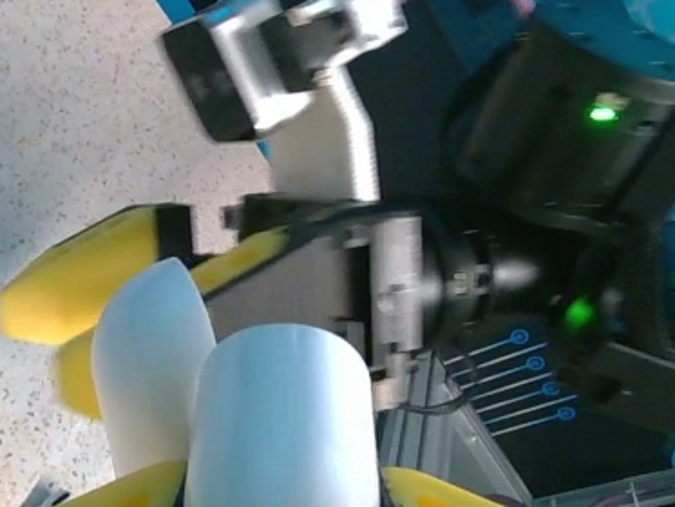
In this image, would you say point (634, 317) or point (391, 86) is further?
point (391, 86)

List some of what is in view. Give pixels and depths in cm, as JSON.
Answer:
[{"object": "case", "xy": [285, 430], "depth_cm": 7.0}]

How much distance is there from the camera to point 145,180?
17.57 inches

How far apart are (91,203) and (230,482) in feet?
1.17

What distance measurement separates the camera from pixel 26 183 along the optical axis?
1.171 ft

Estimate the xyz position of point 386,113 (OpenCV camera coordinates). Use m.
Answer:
(0.042, -0.124, 0.630)

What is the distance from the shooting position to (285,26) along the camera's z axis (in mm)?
200

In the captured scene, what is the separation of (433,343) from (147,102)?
0.32 metres

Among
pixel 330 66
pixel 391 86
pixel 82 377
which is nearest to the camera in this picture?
pixel 82 377

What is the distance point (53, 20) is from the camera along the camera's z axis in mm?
427

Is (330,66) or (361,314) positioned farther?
(330,66)

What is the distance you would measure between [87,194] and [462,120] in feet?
0.76

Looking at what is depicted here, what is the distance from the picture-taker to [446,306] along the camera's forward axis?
240 mm

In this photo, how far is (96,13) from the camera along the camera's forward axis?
0.47 meters

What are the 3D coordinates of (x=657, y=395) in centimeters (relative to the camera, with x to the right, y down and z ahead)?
(11.2, 5.0, 25.6)

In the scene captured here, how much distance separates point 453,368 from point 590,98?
1.854ft

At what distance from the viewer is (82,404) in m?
0.16

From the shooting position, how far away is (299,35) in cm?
20.2
